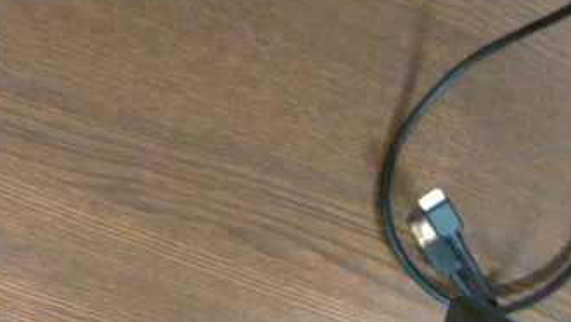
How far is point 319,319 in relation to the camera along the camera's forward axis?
31.9 centimetres

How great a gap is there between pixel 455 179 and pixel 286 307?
4.99 inches

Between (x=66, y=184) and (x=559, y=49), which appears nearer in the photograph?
(x=66, y=184)

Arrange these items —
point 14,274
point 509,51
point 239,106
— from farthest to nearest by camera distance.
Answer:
point 509,51, point 239,106, point 14,274

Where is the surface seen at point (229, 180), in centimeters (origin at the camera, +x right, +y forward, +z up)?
(-3.2, 31.0, -1.1)

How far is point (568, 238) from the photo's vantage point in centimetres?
36.4

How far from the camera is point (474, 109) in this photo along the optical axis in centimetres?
35.4

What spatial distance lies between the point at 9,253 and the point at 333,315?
0.176m

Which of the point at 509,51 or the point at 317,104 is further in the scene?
the point at 509,51

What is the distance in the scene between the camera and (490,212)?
35.1 cm

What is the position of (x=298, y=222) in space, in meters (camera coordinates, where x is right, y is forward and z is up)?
(0.006, 0.319, -0.034)

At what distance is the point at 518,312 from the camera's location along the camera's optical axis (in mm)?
352

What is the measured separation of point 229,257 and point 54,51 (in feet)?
0.480

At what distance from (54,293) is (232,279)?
93 mm

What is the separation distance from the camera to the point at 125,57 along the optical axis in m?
0.300

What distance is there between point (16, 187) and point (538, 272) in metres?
0.305

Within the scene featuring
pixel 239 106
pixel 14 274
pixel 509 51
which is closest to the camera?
pixel 14 274

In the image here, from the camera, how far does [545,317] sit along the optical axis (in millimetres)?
356

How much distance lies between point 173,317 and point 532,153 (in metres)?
0.237

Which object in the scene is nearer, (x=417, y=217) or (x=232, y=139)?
(x=232, y=139)

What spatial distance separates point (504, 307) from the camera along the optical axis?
1.140 ft

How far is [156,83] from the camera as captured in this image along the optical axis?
303mm

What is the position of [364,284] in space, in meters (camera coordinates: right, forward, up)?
(0.043, 0.327, -0.069)
